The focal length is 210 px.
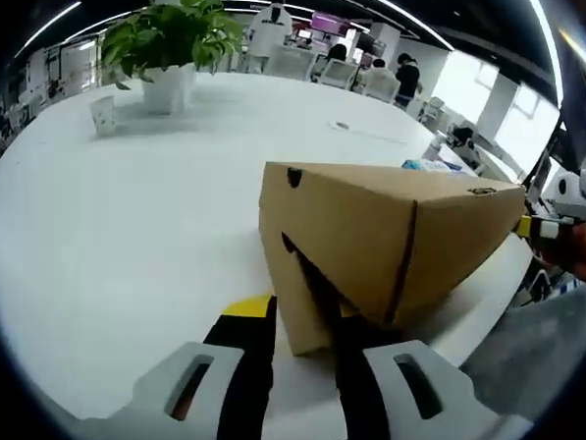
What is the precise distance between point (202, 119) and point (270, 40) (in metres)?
2.419

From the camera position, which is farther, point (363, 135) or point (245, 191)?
point (363, 135)

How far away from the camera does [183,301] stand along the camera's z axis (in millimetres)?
168

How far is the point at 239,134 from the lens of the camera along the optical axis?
0.385m

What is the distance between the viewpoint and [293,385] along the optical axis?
14.0 cm

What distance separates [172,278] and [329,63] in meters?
2.984

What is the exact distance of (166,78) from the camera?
1.072ft

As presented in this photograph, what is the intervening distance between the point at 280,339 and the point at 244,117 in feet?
1.497

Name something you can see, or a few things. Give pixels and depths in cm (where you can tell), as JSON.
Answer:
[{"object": "paper cup", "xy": [102, 115]}, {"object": "white table", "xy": [123, 225], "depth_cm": 19.8}, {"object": "shoe box", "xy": [368, 245]}, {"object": "potted plant", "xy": [167, 48]}]

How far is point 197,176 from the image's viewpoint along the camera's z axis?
0.281 m

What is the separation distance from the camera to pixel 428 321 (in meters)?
0.199

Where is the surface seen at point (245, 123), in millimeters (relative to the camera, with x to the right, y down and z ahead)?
(-106, -214, 424)

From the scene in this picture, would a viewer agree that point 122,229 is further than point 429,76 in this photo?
No

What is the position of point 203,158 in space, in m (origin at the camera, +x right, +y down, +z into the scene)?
(-0.147, -0.099, 0.311)

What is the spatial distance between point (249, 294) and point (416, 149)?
0.672 meters

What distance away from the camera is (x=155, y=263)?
0.183 meters

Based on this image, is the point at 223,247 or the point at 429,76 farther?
the point at 429,76

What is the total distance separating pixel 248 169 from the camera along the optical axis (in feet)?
1.033
